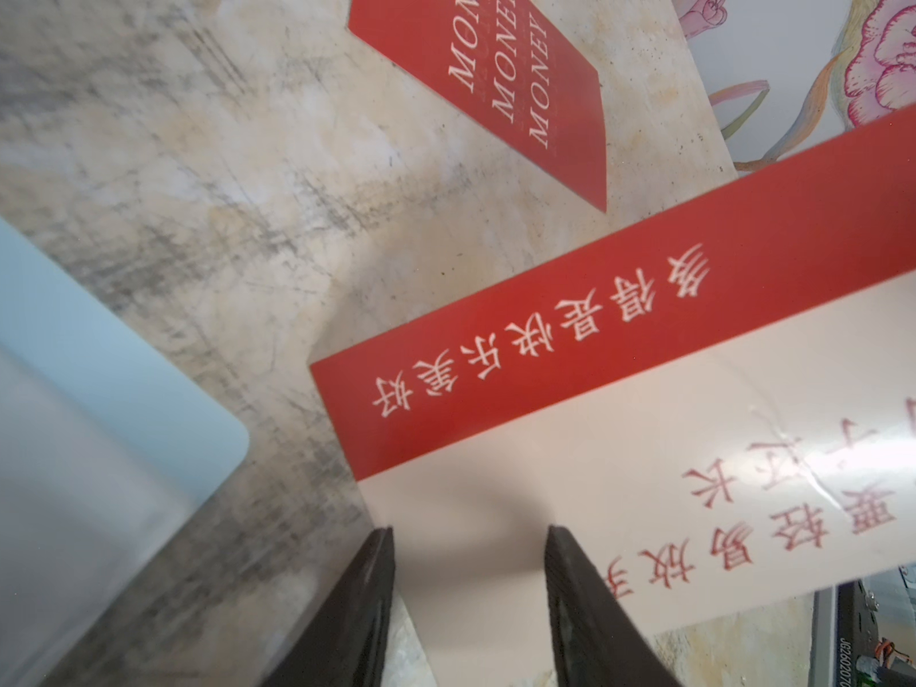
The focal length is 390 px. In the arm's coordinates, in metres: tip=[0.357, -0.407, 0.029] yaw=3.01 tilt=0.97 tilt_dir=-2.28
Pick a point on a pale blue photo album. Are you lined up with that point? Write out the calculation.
Pale blue photo album: at (45, 333)
Going straight down, the gripper lands at: (472, 552)
Error right in the picture ≈ -0.084 m
Error up in the picture ≈ 0.041 m
Picture right, in the arm's axes = (cos(yaw), sin(yaw)) = (cos(3.01), sin(3.01)) = (-0.991, 0.131)
Picture up, in the arm's axes = (-sin(yaw), cos(yaw)) = (-0.131, -0.991)
Move = error right × picture right + error up × picture up = -0.084 × (-0.991, 0.131) + 0.041 × (-0.131, -0.991) = (0.078, -0.052) m
Target = tip + move = (0.357, -0.407) + (0.078, -0.052) = (0.435, -0.459) m
Distance to move = √(0.078² + (-0.052)²) = 0.094 m
Lined up (within 0.02 m)? 0.094 ≥ 0.02, so no
